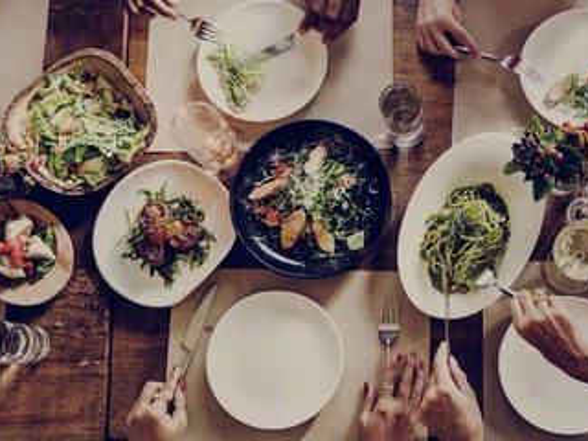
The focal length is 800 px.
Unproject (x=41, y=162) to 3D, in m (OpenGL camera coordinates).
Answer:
(-0.66, 0.15, -2.18)

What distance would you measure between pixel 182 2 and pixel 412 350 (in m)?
1.19

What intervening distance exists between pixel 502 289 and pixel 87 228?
113cm

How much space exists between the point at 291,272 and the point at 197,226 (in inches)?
11.2

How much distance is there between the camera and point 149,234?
214cm

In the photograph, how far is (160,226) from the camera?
213 centimetres

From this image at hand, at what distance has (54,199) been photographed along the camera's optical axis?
2.27 metres

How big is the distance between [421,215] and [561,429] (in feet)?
2.15

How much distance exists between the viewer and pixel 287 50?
2245 millimetres

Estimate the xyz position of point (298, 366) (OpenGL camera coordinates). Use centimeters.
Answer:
(1, -38, -211)

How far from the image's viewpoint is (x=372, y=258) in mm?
2154

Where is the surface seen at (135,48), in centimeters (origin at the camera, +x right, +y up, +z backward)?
(-45, 49, -233)

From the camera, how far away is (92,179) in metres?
2.19

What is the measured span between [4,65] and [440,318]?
1428 mm

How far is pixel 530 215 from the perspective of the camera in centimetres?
201

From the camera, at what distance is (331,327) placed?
2.08m

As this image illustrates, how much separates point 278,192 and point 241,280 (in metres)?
0.26

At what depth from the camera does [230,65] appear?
224cm

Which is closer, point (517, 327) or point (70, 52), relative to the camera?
point (517, 327)
